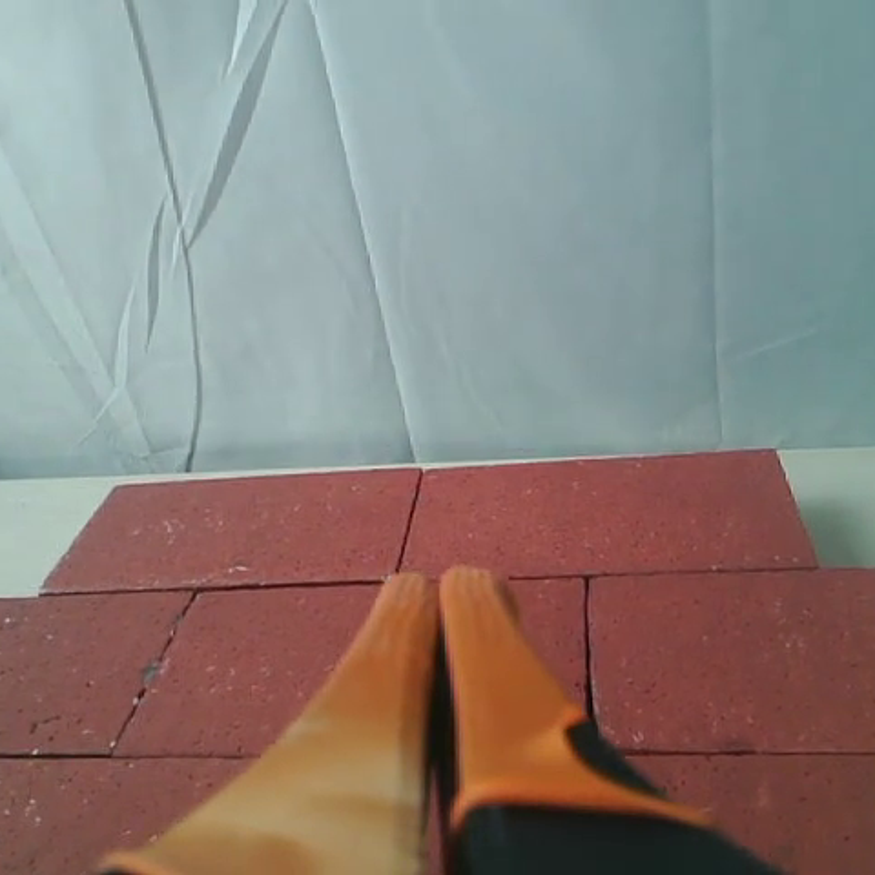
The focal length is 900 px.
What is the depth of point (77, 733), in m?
0.472
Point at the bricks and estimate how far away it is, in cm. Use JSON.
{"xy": [597, 522], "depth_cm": 55.6}
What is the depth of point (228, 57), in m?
0.602
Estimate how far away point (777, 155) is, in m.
0.574
